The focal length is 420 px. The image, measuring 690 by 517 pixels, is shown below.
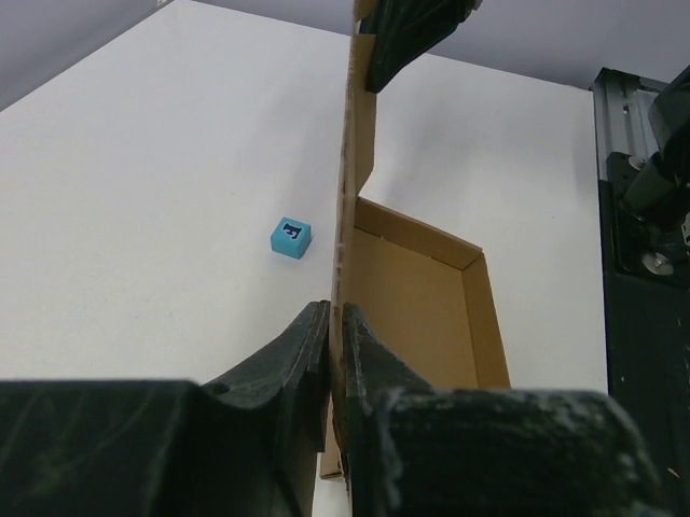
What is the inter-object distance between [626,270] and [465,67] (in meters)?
0.399

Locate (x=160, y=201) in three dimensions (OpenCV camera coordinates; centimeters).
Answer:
(-19.4, -6.2, 42.9)

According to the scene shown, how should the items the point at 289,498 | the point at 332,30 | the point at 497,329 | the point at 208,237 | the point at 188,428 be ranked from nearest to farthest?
the point at 188,428 → the point at 289,498 → the point at 497,329 → the point at 208,237 → the point at 332,30

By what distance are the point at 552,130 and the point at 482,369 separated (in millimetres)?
382

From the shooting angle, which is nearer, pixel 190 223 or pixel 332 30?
pixel 190 223

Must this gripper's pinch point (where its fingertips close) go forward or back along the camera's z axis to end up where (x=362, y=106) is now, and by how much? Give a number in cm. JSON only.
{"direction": "forward", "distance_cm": 11.2}

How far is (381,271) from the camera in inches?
13.67

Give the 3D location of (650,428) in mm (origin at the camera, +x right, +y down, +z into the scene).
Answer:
(229, 126, 318)

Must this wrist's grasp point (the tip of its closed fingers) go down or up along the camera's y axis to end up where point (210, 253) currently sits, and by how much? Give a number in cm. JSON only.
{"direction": "up", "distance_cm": 2.5}

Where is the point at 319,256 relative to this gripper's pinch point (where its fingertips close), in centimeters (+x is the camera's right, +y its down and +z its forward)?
(-2.4, -2.2, 24.9)

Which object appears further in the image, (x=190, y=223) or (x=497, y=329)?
(x=190, y=223)

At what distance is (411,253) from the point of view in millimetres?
372

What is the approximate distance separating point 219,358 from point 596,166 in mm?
488

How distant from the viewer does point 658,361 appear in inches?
13.88

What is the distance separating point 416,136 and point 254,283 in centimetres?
28.6

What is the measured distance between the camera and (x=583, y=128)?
0.563 meters

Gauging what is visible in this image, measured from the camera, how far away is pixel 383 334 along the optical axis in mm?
316

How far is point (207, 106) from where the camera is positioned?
0.535 meters

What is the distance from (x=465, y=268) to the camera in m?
0.385

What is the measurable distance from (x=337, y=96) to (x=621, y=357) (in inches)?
17.61

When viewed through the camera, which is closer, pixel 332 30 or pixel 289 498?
pixel 289 498

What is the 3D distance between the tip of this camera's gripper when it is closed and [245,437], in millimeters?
102

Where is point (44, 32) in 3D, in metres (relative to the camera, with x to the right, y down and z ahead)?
(-0.420, -0.317, 0.575)

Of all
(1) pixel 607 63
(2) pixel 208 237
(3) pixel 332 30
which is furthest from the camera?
(3) pixel 332 30

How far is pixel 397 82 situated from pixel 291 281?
372 mm

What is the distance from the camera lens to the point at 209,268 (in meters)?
0.383

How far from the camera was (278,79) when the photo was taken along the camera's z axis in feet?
1.924
